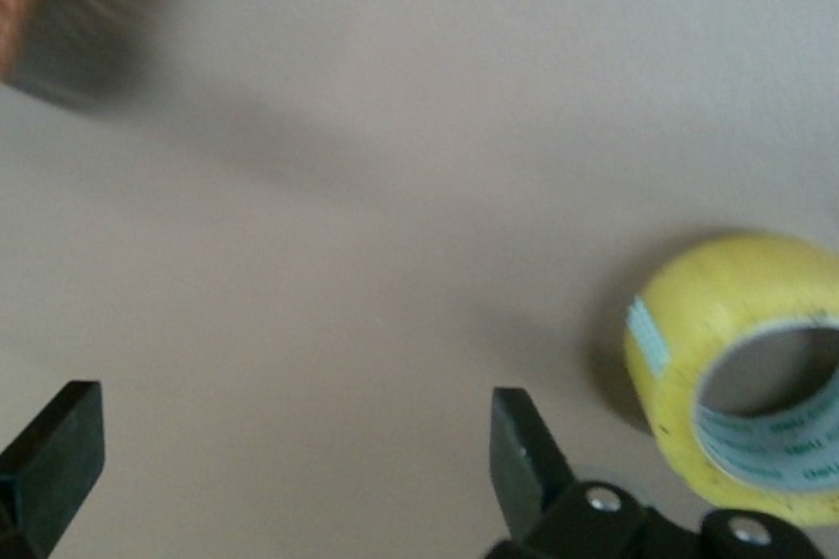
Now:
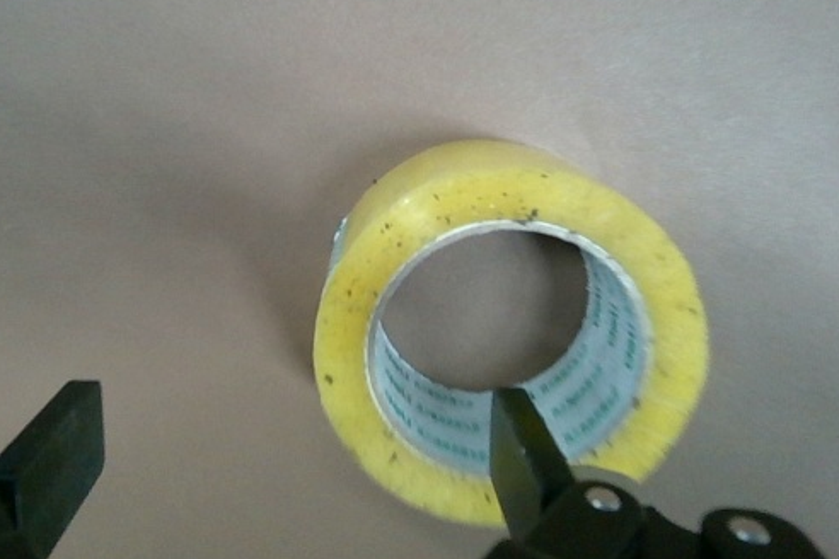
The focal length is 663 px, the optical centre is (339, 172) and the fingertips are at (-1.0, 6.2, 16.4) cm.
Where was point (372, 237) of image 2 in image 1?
[696, 335]
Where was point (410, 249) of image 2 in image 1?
[726, 342]
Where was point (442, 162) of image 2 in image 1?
[738, 273]
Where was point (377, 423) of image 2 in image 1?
[701, 458]
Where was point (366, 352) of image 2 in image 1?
[693, 411]
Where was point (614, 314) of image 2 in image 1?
out of view
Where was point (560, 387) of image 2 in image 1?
[827, 415]
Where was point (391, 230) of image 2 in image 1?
[711, 330]
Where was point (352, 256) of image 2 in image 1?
[680, 348]
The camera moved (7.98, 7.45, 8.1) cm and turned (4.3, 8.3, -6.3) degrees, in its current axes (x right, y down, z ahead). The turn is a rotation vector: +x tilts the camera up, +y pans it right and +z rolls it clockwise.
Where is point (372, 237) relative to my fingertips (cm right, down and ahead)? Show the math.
Same point in image 1: (696, 335)
Lens distortion: small
Corrected for the turn = (696, 335) rotated by (-4.3, -8.3, 6.3) degrees = (566, 409)
Disparity in x = 566 − 372 = 194 px
Pixels from centre = 566 − 339 = 227 px
Depth = (focal length × move right − pixels from centre × move ahead) / disparity = (663 × 7.98 − 227 × 8.1) / 194 = (5290.74 − 1838.7) / 194 = 3452.04 / 194 = 17.8 cm
Right of the camera = (x − centre x) × depth / focal length = (372 − 339) × 17.8 / 663 = 0.9 cm
Down from the camera = (y − centre y) × depth / focal length = (237 − 172) × 17.8 / 663 = 1.7 cm
From the fingertips = (right, down, depth) − fingertips = (0.9, 1.7, 17.8) − (-1.0, 6.2, 16.4) = (1.9, -4.5, 1.4) cm
Between the fingers? no
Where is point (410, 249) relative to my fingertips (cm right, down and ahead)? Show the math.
Same point in image 1: (726, 342)
Lens distortion: small
Corrected for the turn = (726, 342) rotated by (-4.3, -8.3, 6.3) degrees = (592, 417)
Disparity in x = 592 − 410 = 182 px
Pixels from centre = 592 − 339 = 253 px
Depth = (focal length × move right − pixels from centre × move ahead) / disparity = (663 × 7.98 − 253 × 8.1) / 182 = (5290.74 − 2049.3) / 182 = 3241.44 / 182 = 17.8 cm
Right of the camera = (x − centre x) × depth / focal length = (410 − 339) × 17.8 / 663 = 1.9 cm
Down from the camera = (y − centre y) × depth / focal length = (249 − 172) × 17.8 / 663 = 2.1 cm
From the fingertips = (right, down, depth) − fingertips = (1.9, 2.1, 17.8) − (-1.0, 6.2, 16.4) = (2.9, -4.1, 1.4) cm
Between the fingers? no
